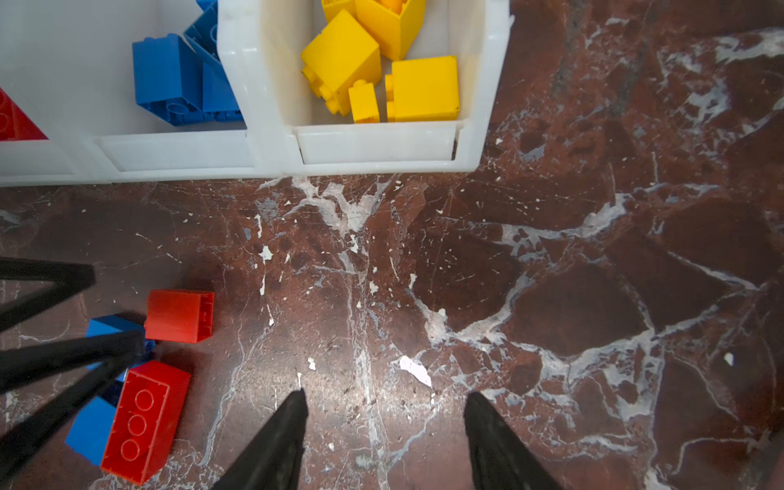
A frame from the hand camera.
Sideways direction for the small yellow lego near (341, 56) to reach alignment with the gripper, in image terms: right.
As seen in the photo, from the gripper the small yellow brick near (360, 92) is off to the left.
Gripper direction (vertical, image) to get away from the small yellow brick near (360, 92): down.
